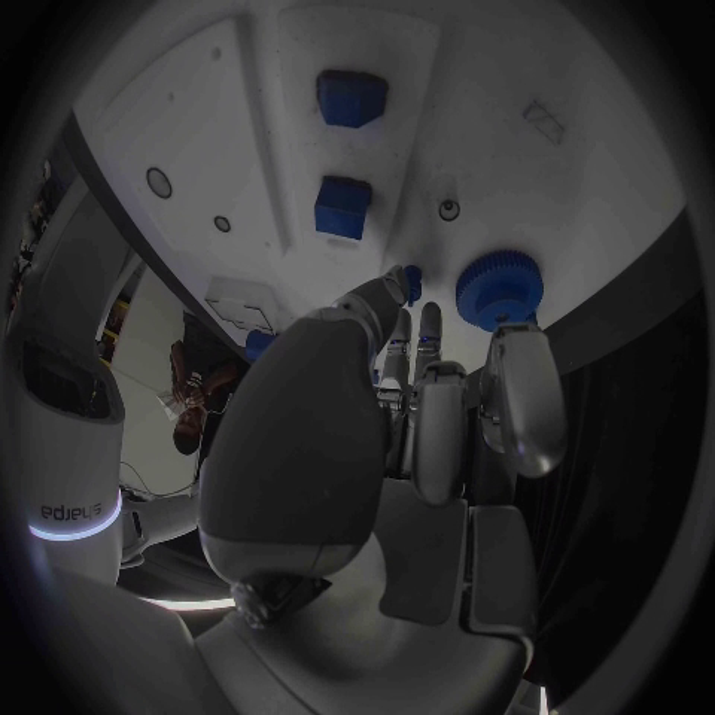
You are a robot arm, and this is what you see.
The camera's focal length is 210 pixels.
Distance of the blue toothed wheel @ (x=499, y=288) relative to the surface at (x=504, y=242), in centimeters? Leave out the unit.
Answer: 2.3
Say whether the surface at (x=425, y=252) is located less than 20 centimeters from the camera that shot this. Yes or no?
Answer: yes
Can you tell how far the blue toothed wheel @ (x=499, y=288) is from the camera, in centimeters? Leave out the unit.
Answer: 10.4
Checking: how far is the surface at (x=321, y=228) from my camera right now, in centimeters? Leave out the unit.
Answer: 8.2
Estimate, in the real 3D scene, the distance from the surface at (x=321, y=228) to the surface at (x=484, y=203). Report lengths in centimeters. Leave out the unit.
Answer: 8.3
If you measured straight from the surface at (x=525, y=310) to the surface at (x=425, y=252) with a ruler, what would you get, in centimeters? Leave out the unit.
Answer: 7.5
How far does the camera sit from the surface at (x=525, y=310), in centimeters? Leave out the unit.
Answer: 10.6
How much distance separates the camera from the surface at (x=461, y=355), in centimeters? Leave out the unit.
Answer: 22.0
